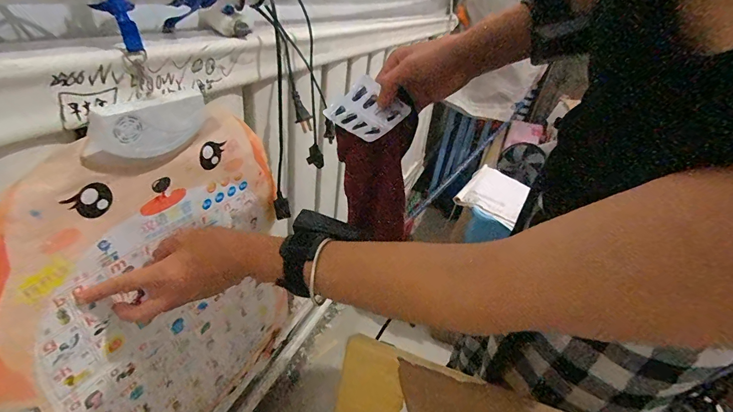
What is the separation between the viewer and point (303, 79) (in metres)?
0.557

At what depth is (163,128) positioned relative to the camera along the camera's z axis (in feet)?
1.056

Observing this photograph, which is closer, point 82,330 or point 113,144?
point 113,144

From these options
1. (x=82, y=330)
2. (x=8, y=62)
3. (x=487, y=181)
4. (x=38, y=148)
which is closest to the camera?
(x=8, y=62)

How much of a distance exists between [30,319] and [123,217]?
0.106 m

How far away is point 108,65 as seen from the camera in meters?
0.277

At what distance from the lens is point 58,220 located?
0.935ft

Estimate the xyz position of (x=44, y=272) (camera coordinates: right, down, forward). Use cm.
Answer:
(-26.7, 5.5, 28.8)

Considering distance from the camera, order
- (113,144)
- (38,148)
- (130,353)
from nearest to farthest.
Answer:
(38,148) → (113,144) → (130,353)

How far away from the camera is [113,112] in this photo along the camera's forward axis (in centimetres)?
28.1

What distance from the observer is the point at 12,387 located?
294 millimetres

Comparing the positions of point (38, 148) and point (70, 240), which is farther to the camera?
point (70, 240)

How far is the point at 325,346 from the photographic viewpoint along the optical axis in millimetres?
1135

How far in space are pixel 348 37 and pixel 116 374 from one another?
23.65 inches

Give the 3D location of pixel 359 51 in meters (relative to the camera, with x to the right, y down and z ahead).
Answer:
(-0.014, -0.301, 0.676)

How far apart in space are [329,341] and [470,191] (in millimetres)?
665

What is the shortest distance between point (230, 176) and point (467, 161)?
1.412m

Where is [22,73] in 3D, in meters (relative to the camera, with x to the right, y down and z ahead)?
(-0.232, -0.089, 0.234)

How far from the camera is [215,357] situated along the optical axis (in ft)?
1.792

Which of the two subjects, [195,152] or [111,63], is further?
[195,152]

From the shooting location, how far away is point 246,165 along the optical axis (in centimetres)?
46.3

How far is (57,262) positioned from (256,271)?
163 millimetres

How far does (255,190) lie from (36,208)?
0.254 metres
